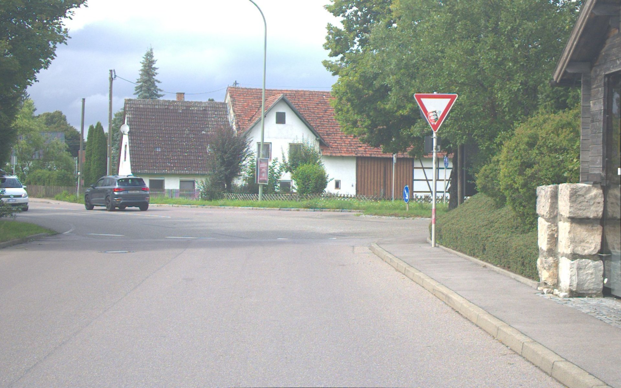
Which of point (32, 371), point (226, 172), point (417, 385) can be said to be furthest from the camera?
point (226, 172)

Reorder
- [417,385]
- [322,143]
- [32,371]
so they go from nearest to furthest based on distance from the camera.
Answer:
[417,385], [32,371], [322,143]

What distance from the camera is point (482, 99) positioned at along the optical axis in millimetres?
22174

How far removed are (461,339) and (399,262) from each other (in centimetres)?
895

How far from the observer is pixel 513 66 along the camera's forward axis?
2230 cm

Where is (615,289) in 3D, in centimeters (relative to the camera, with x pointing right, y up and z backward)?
(356, -115, -1286)

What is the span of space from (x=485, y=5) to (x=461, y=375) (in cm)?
1402

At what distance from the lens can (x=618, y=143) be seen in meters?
12.9

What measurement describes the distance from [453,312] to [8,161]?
18.2 metres

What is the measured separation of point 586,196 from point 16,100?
19727mm

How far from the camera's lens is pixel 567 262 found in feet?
43.3

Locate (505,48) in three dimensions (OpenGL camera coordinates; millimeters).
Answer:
(4309, 3072, -24259)

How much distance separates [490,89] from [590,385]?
1576 centimetres

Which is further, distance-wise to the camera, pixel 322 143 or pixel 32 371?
pixel 322 143

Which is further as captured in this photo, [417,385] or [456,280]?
[456,280]

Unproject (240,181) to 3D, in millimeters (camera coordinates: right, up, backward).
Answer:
(-3809, 476, -62066)

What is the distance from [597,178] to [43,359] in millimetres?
6987

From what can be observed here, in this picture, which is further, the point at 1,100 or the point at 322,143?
the point at 322,143

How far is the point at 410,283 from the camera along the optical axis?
52.8ft

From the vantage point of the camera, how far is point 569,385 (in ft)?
26.5

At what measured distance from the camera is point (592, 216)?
12704mm

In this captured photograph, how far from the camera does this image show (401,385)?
8173 mm

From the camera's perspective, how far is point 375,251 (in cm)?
2259
